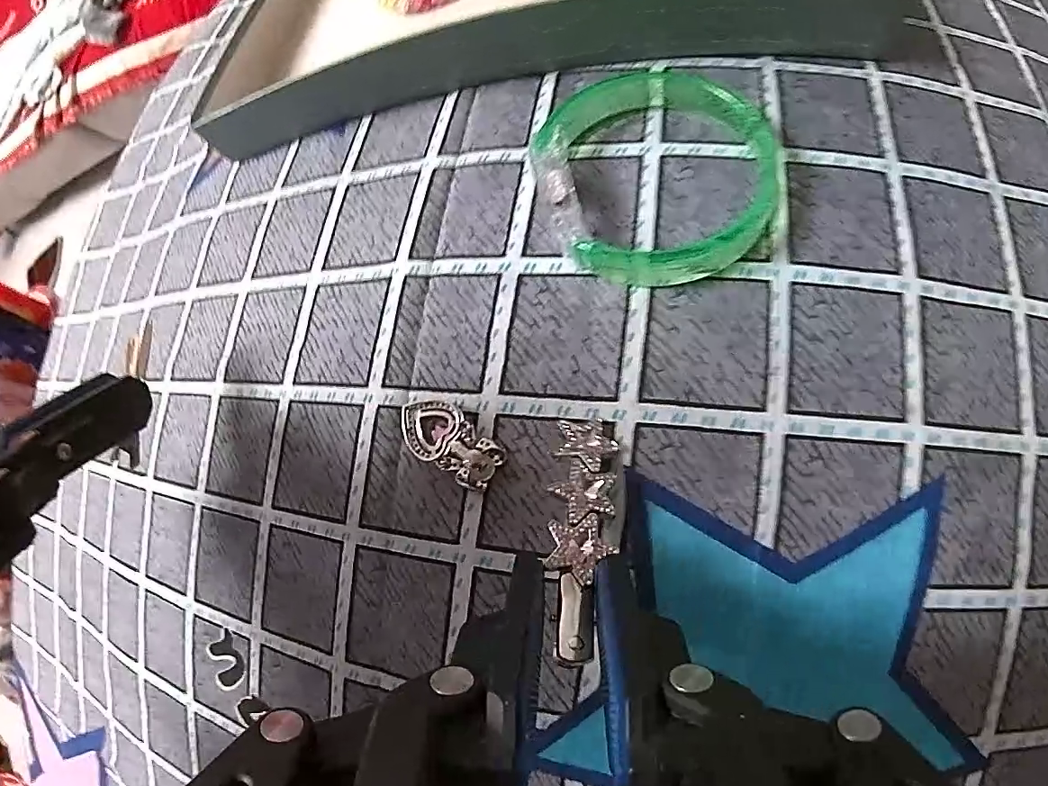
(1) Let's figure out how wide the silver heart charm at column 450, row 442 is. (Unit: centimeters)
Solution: Approx. 1.6 centimeters
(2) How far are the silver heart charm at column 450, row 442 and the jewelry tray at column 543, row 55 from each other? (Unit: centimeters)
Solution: Approx. 14.0 centimeters
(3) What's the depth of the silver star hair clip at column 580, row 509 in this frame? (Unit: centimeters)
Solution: Approx. 14.2 centimeters
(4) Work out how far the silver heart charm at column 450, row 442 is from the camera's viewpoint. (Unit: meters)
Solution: Approx. 0.155 meters
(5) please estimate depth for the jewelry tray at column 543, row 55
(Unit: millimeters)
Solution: Approx. 164 millimeters
